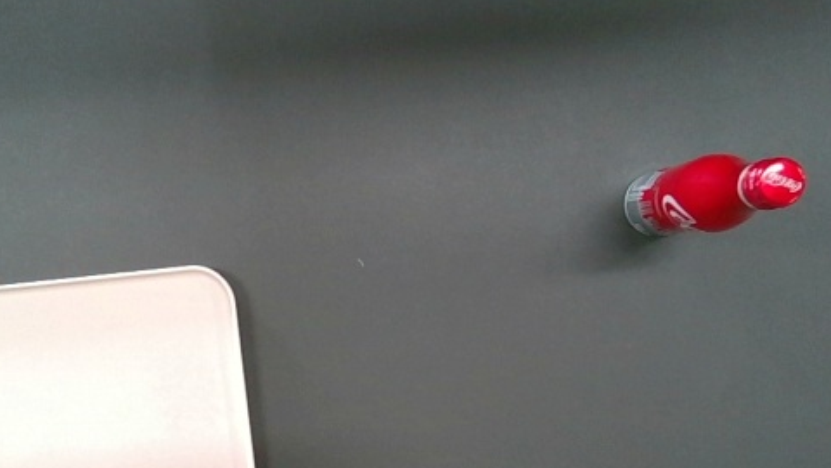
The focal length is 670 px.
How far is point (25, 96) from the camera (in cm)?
55.7
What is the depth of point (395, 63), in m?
0.54
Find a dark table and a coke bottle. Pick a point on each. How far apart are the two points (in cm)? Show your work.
Dark table: pixel (454, 52), depth ≈ 54.0 cm
Coke bottle: pixel (714, 191), depth ≈ 40.4 cm
Difference across the image ≈ 19.5 cm
Depth difference = 54.0 - 40.4 = 13.6 cm
Distance = √(difference across the image² + depth difference²) = √(19.5² + 13.6²) = 23.8 cm
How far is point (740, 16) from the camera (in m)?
0.53
